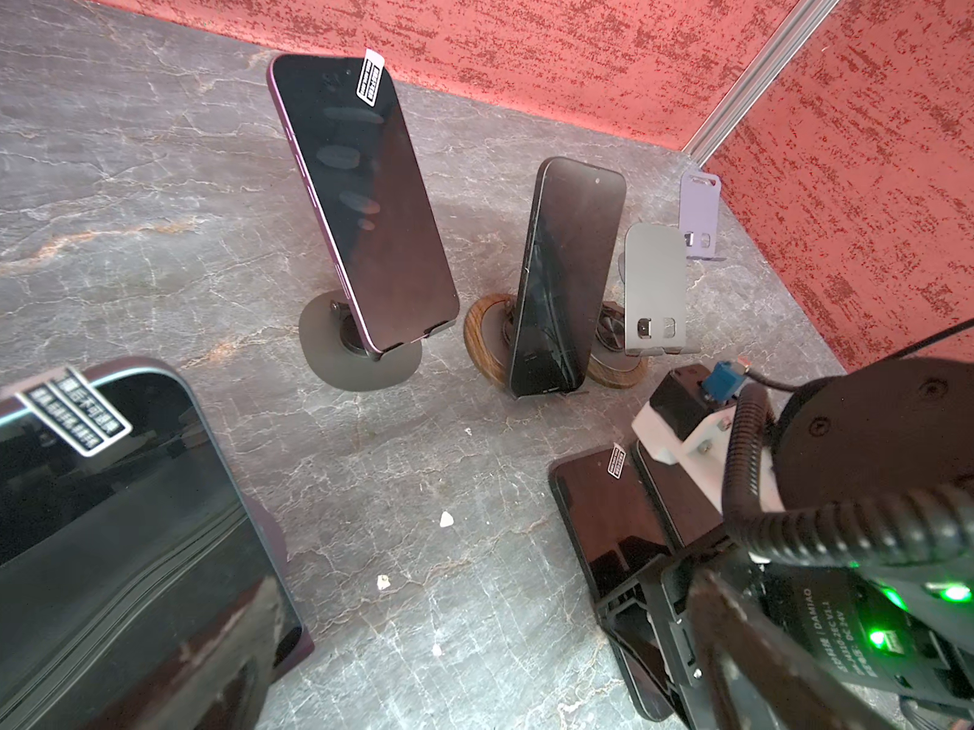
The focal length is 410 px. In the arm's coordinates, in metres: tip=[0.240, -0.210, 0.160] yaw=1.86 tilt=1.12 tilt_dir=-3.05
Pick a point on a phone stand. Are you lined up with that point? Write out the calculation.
Phone stand: pixel (345, 366)
Spot straight below the gripper: (369, 641)
Offset right in the image ≈ -0.039 m
Offset up in the image ≈ 0.147 m
Image right, in the arm's axes = (cos(yaw), sin(yaw)) = (cos(1.86), sin(1.86)) = (-0.285, 0.958)
Image up, in the arm's axes = (-sin(yaw), cos(yaw)) = (-0.958, -0.285)
Move = offset right × image right + offset up × image up = -0.039 × (-0.285, 0.958) + 0.147 × (-0.958, -0.285) = (-0.130, -0.079) m
New position = tip + move = (0.240, -0.210) + (-0.130, -0.079) = (0.110, -0.289) m
Length of the move = √((-0.130)² + (-0.079)²) = 0.152 m
Lined up (within 0.02 m)? 0.152 ≥ 0.02, so no
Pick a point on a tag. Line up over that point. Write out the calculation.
Tag: pixel (374, 62)
Spot straight below the gripper: (369, 641)
Offset right in the image ≈ -0.059 m
Offset up in the image ≈ 0.248 m
Image right, in the arm's axes = (cos(yaw), sin(yaw)) = (cos(1.86), sin(1.86)) = (-0.285, 0.958)
Image up, in the arm's axes = (-sin(yaw), cos(yaw)) = (-0.958, -0.285)
Move = offset right × image right + offset up × image up = -0.059 × (-0.285, 0.958) + 0.248 × (-0.958, -0.285) = (-0.221, -0.127) m
New position = tip + move = (0.240, -0.210) + (-0.221, -0.127) = (0.019, -0.337) m
Length of the move = √((-0.221)² + (-0.127)²) = 0.255 m
Lined up already (within 0.02 m)? 0.255 ≥ 0.02, so no
